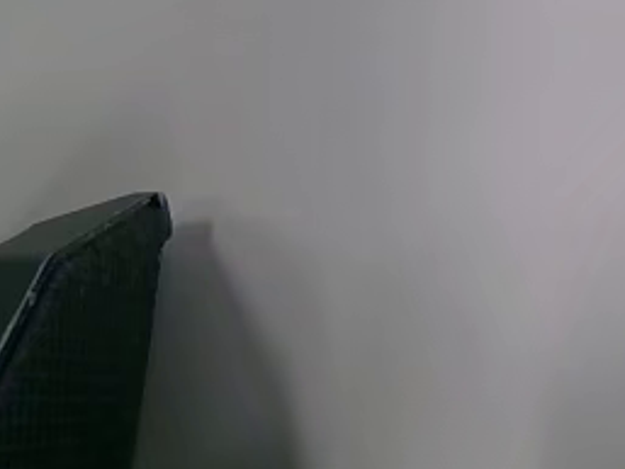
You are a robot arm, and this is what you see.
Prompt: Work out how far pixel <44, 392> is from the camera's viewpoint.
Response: 0.072 metres.

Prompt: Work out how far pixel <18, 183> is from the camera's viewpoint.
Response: 0.118 metres.

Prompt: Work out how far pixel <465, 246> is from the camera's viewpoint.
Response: 0.107 metres.

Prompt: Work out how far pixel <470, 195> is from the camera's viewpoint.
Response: 0.111 metres.

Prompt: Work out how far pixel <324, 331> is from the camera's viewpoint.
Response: 0.103 metres.

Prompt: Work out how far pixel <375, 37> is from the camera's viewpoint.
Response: 0.127 metres.

